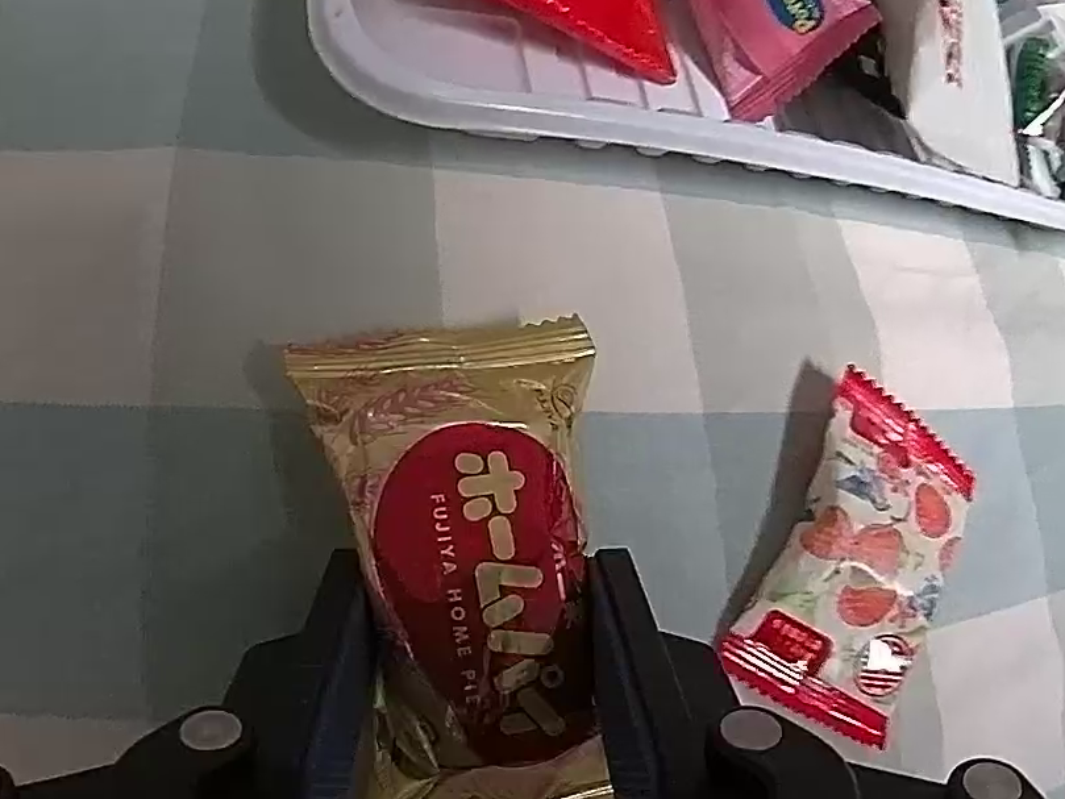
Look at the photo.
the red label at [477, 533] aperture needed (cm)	2.8
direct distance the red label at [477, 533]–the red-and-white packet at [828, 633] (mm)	81
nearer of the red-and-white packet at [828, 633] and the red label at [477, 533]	red label
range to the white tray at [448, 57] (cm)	18.0
